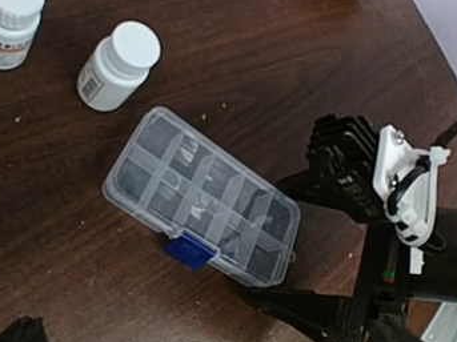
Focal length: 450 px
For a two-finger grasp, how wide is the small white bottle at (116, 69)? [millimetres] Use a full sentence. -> The span of the small white bottle at (116, 69) from edge to edge is 32 millimetres.
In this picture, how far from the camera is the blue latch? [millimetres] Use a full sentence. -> Measured from the camera, the blue latch is 257 millimetres away.
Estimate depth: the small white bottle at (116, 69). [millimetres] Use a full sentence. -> The depth at the small white bottle at (116, 69) is 240 millimetres.
